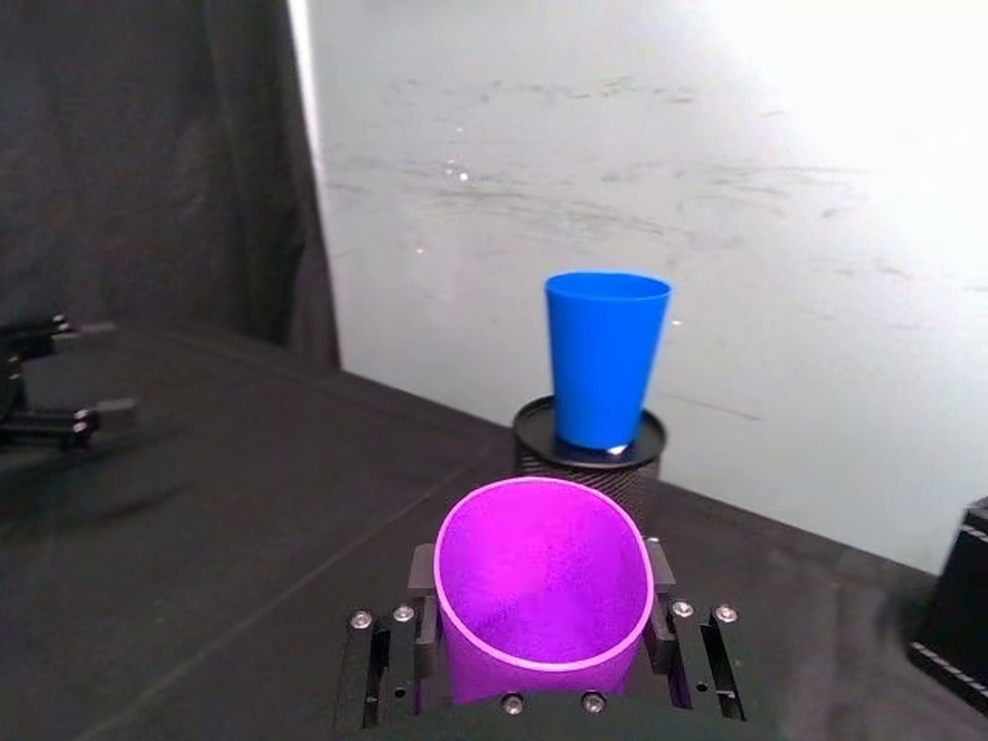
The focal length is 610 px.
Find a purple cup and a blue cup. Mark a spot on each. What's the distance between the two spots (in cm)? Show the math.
Purple cup: at (544, 570), depth ≈ 17.1 cm
Blue cup: at (605, 315), depth ≈ 28.2 cm
Difference in the image plane ≈ 9.0 cm
Depth difference = 28.2 - 17.1 = 11.1 cm
Distance = sqrt(difference in the image plane^2 + depth difference^2) = sqrt(9.0^2 + 11.1^2) = 14.3 cm
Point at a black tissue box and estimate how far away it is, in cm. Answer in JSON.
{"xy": [948, 649], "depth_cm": 29.7}
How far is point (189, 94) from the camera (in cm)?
79.5
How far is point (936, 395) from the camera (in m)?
0.57
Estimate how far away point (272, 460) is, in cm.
48.4
